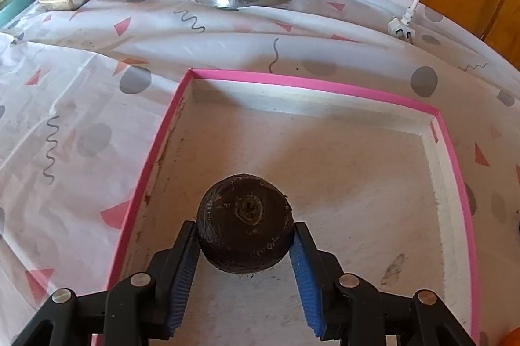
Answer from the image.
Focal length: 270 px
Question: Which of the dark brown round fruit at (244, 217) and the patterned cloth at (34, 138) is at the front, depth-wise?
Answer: the dark brown round fruit

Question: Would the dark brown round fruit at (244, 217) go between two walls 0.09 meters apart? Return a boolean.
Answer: true

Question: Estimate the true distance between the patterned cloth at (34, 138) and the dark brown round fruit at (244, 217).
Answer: About 0.204 meters, straight-line.

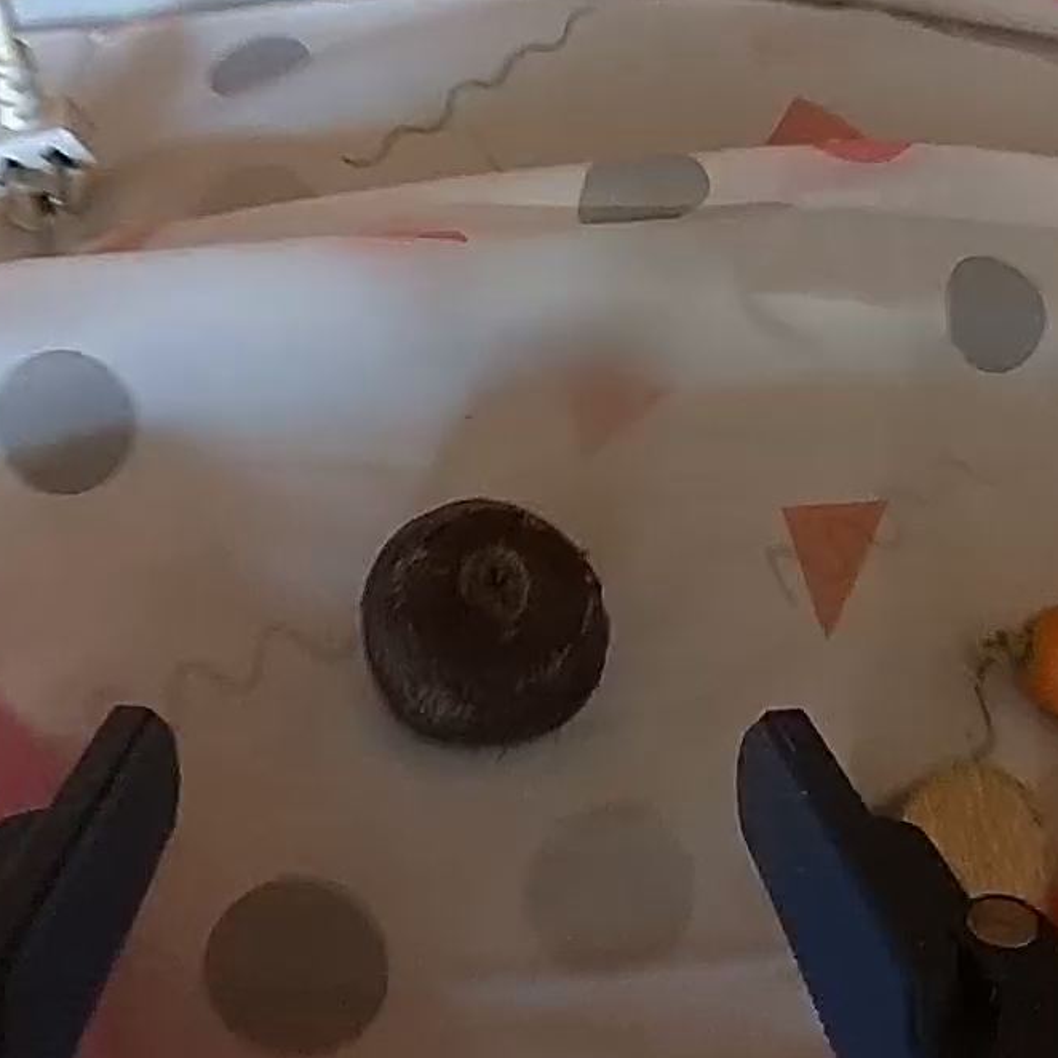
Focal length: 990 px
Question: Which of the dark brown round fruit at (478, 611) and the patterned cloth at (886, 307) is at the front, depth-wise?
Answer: the dark brown round fruit

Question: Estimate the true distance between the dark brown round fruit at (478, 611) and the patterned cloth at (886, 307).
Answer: About 0.131 meters, straight-line.

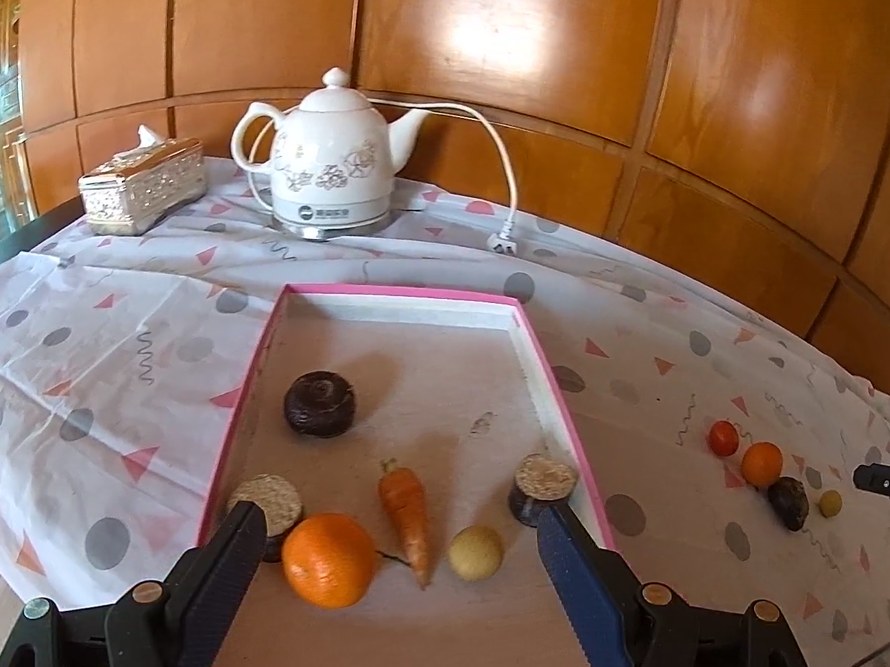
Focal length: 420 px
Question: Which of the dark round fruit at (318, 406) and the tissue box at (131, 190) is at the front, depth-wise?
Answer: the dark round fruit

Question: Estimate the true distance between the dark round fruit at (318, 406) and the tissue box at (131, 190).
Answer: About 0.448 meters, straight-line.

